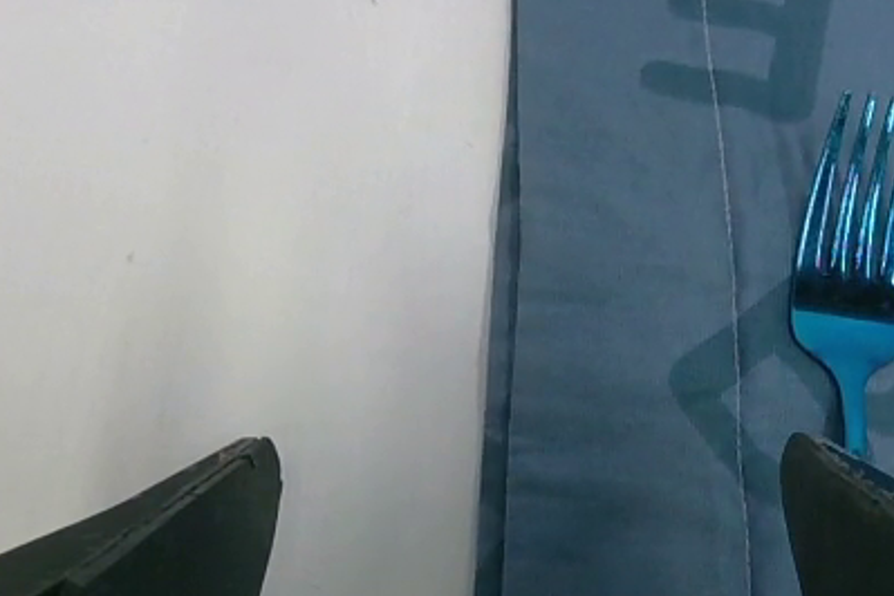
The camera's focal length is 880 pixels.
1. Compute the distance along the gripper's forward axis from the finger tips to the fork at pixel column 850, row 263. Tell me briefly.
About 5.4 cm, forward only.
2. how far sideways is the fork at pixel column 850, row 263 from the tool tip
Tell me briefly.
Probably 7.0 cm to the right.
